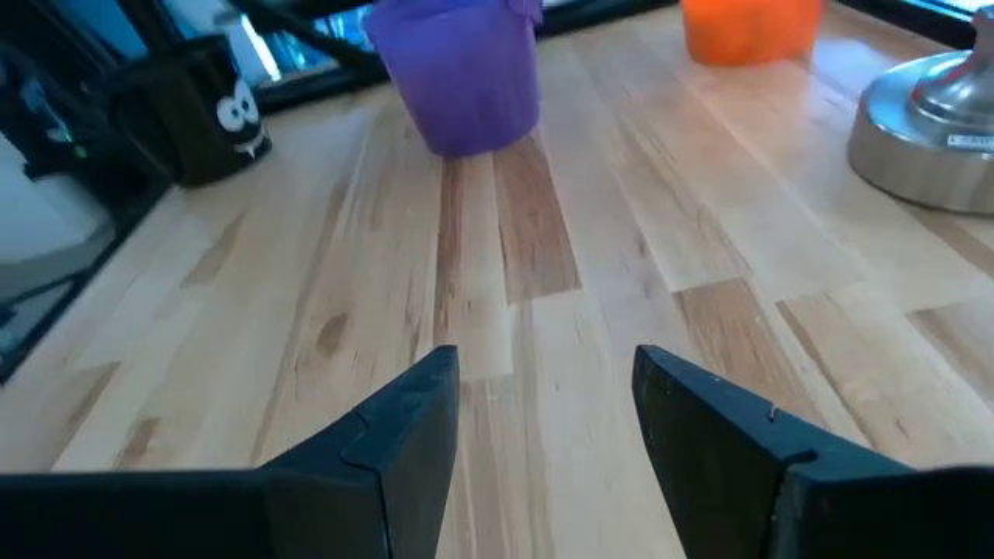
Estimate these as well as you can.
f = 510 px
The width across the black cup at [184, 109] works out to 12 cm.
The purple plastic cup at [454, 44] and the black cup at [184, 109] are 29 cm apart.
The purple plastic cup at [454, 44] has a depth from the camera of 37 cm.
